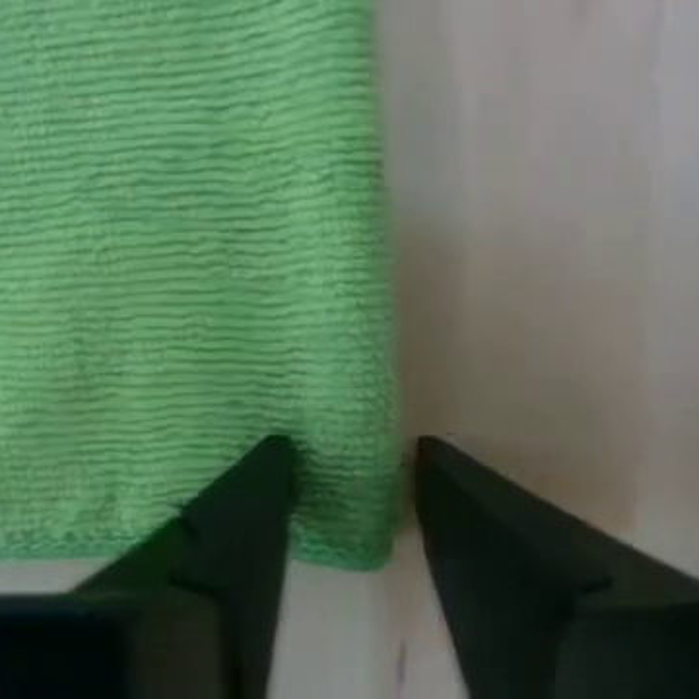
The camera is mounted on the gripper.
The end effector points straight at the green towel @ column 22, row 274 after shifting 58 millimeters to the left and 31 millimeters up.
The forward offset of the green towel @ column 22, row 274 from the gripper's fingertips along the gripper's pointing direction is 11 millimeters.
